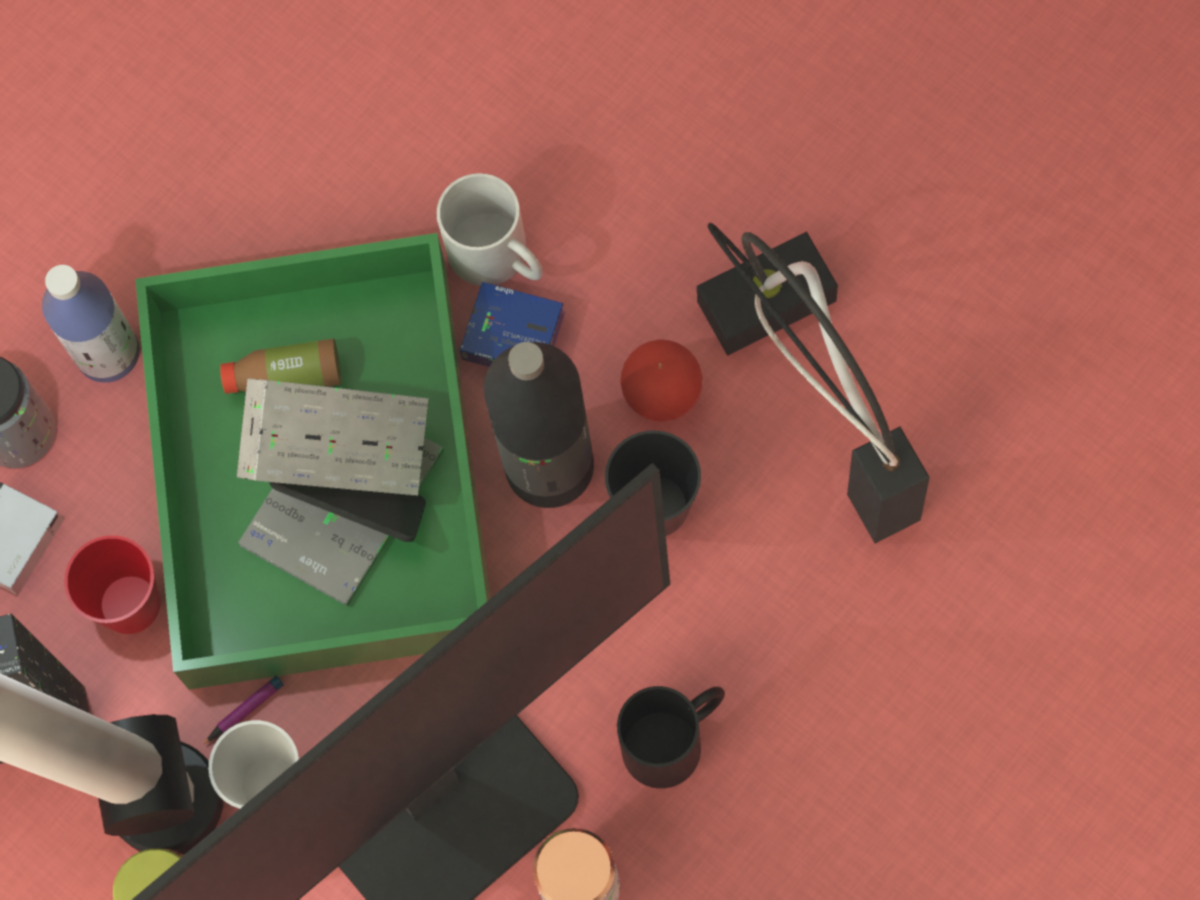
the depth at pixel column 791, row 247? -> Roughly 274 centimetres
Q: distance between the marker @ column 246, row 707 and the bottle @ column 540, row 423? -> Roughly 43 centimetres
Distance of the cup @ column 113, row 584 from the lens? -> Roughly 271 centimetres
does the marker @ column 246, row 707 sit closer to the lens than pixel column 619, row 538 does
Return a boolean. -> False
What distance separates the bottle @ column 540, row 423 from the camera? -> Roughly 249 centimetres
